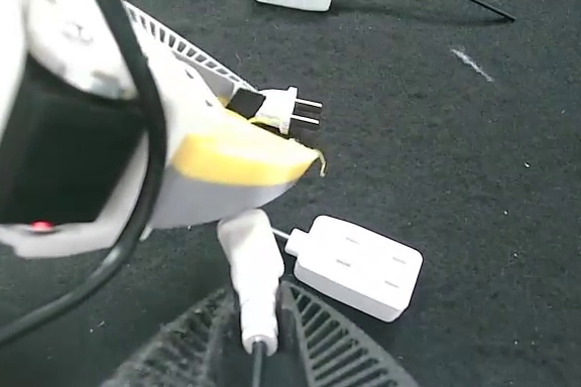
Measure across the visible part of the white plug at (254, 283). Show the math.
Actual size ≈ 1.3 cm
Opposite edges: (234, 288), (280, 278)
Size in pixels = √((280 − 234)² + (288 − 278)²) = 47 px
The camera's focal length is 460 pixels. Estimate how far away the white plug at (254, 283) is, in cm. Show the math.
Depth = focal length × actual size / size in pixels = 460 × 1.3 / 47 = 12.7 cm
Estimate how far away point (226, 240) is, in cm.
13.7
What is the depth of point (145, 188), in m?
0.10
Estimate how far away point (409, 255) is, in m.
0.19
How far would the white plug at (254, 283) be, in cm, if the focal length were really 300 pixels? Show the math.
Depth = focal length × actual size / size in pixels = 300 × 1.3 / 47 = 8.3 cm
